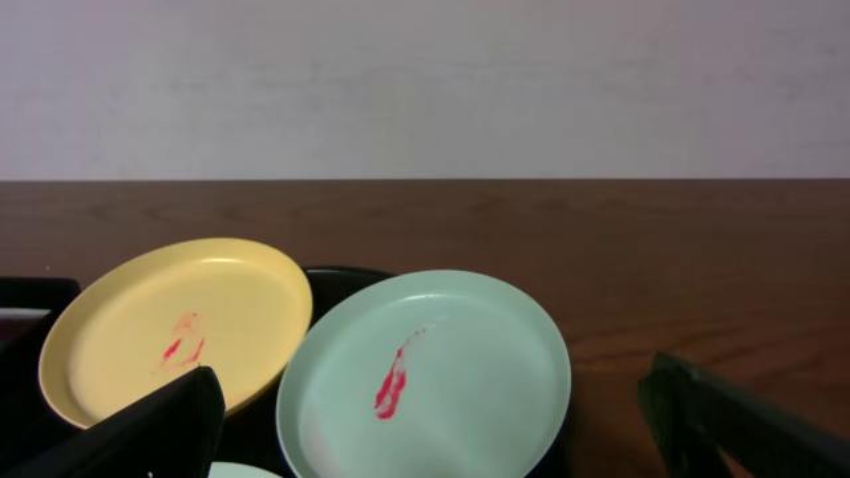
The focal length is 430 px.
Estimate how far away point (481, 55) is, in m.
0.524
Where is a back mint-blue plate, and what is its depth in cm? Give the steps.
Location: (425, 379)
Endpoints: (284, 373), (570, 373)
Apparent size = 570 - 284 = 286 px
Actual size ~ 17.8 cm
Depth = focal length * actual size / apparent size = 430 * 17.8 / 286 = 26.8 cm
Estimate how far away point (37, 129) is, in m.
0.639
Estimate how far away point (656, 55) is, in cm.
50.1
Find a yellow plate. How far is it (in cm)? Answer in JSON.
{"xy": [173, 325], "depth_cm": 32.8}
